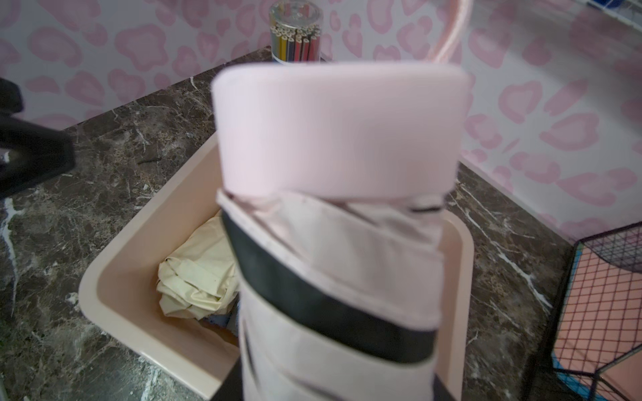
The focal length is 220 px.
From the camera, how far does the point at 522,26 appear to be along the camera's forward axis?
341 mm

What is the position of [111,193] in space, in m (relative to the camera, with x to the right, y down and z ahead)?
(-0.332, -0.012, 0.359)

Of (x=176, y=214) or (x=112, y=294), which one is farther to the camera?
(x=176, y=214)

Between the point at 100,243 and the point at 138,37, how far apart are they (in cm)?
37.2

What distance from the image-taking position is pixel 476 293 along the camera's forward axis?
0.348 m

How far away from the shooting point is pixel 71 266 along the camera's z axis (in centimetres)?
30.5

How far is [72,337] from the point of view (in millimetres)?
271

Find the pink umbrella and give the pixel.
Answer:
(337, 132)

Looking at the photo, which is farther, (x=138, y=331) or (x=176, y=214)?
(x=176, y=214)

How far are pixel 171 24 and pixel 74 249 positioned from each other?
1.397 ft

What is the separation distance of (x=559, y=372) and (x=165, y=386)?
449mm

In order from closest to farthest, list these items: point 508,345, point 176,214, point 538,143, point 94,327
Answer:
1. point 176,214
2. point 94,327
3. point 508,345
4. point 538,143

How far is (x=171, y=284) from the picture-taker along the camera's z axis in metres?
0.199

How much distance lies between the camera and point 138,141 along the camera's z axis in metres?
0.410

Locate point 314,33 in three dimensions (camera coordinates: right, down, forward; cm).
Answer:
(-0.5, -19.6, 28.1)

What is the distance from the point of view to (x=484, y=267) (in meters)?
0.370

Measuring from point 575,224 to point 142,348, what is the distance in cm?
66.1

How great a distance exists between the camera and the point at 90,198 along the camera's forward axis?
351 mm
